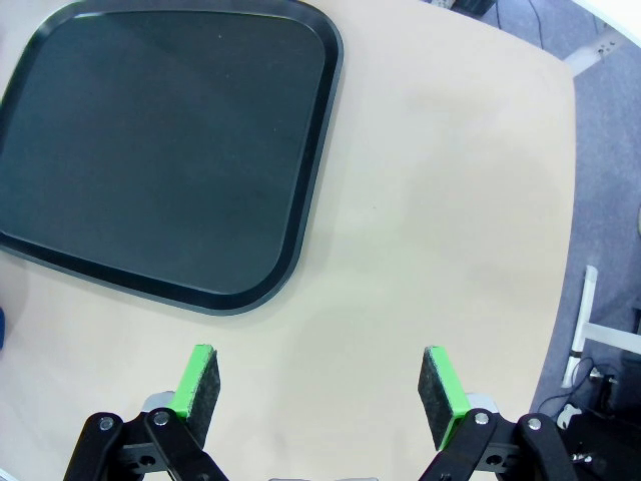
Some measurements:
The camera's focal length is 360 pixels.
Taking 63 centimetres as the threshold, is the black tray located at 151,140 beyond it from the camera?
No
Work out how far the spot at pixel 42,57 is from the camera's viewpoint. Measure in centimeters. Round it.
Depth: 26 centimetres.
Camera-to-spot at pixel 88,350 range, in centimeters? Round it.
That's 27 centimetres.
